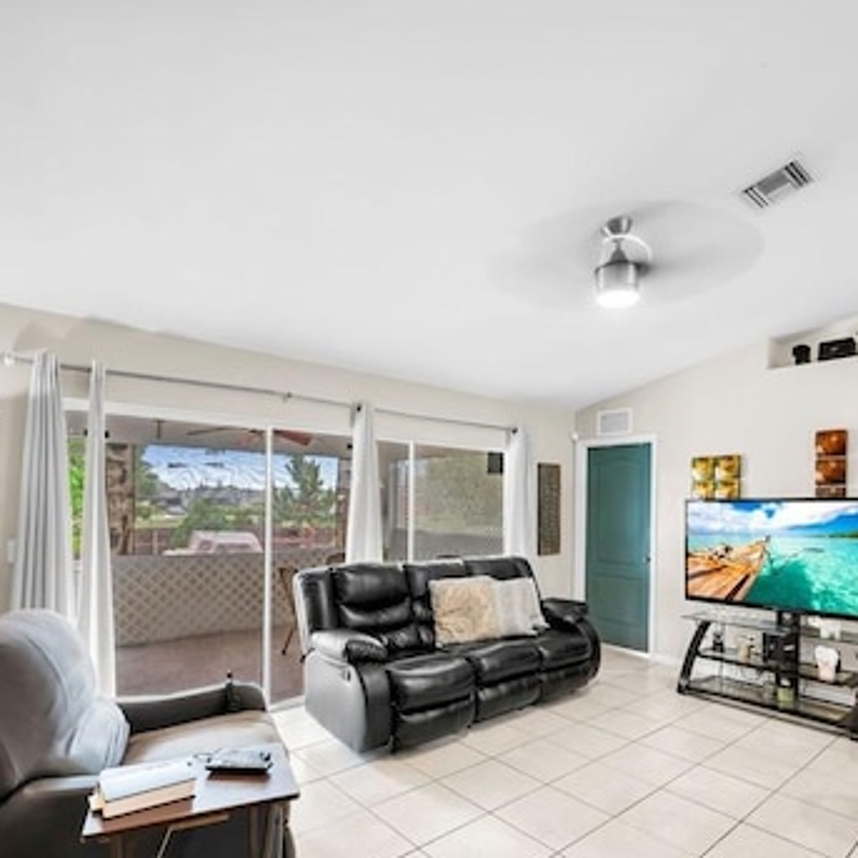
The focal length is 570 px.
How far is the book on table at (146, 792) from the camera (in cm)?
153.5
